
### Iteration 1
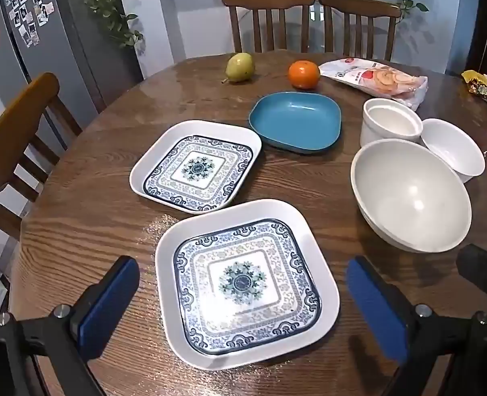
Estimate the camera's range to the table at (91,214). I'd say 288 mm.
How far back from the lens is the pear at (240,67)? Approximately 435 mm.
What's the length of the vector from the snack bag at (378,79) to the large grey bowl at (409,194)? Around 252 mm.

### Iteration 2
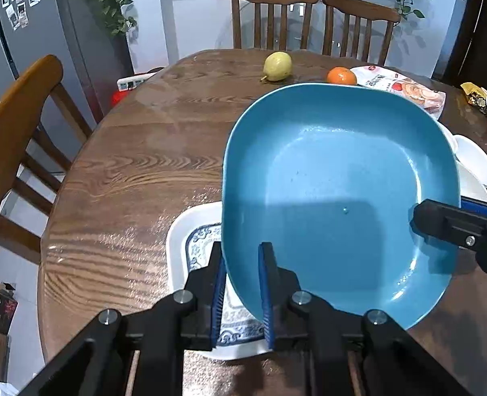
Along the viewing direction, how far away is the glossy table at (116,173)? The depth is 310 mm.

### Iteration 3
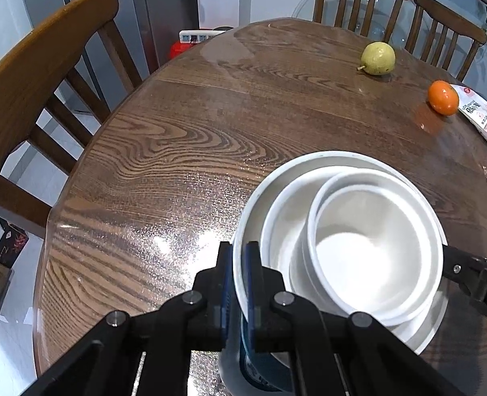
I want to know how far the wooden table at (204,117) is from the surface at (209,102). roughly 27 mm
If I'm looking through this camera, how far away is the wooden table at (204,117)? Maybe 267 mm.
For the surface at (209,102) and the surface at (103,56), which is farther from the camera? The surface at (103,56) is more distant.
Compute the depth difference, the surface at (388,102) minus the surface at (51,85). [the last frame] Something like 60 mm.

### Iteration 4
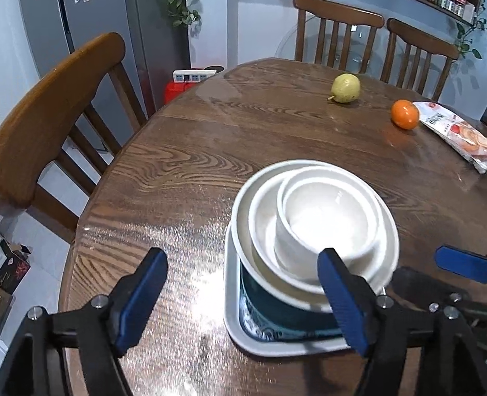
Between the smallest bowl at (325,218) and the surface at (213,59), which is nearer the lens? Going with the smallest bowl at (325,218).
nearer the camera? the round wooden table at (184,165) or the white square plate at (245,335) It's the white square plate.
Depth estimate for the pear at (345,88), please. 403 mm, roughly.
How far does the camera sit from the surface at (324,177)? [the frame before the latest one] Around 146 mm.
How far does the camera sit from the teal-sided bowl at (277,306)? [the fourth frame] It's about 165 mm away.
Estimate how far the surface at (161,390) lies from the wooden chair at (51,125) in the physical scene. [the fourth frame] Straight line: 359 mm.
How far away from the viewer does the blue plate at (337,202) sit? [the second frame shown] It's about 133 mm away.
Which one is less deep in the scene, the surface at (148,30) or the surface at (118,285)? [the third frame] Looks like the surface at (118,285).
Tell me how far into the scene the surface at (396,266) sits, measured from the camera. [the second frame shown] It's 118 mm away.
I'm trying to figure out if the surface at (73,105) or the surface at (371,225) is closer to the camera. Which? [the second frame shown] Looks like the surface at (371,225).
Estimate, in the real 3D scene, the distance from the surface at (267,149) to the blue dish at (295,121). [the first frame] Best guess: 74 mm.
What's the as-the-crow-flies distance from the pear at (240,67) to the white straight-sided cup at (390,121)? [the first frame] 295 mm or so.
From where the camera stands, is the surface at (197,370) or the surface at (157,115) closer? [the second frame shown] The surface at (197,370) is nearer.
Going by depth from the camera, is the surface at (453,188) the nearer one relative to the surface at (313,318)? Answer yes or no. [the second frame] no
